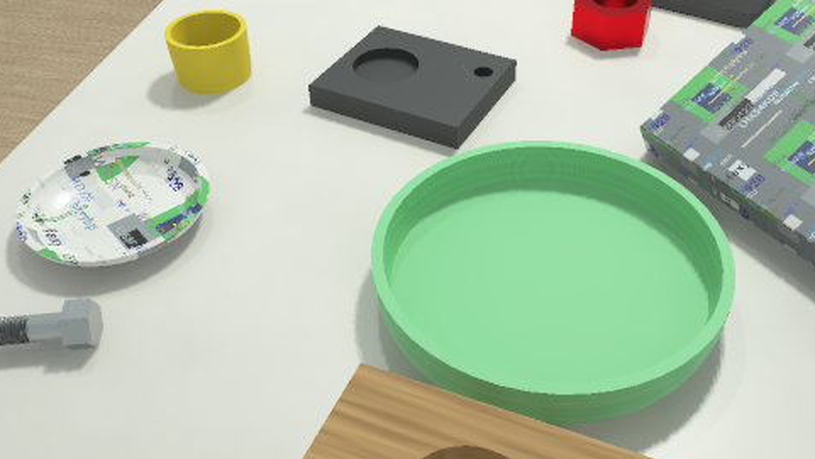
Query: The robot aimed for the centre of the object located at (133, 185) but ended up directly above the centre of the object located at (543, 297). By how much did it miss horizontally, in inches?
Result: approximately 6.9 inches
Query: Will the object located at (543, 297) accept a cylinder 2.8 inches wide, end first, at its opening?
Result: yes
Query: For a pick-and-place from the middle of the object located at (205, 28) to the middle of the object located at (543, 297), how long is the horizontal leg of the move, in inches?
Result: approximately 8.5 inches
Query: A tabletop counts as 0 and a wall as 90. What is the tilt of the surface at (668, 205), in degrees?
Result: approximately 84 degrees
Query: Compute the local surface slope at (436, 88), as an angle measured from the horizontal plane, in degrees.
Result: approximately 0 degrees
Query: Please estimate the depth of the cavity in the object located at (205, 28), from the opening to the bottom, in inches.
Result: approximately 0.9 inches
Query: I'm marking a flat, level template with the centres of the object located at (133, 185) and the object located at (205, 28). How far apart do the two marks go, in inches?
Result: approximately 4.4 inches
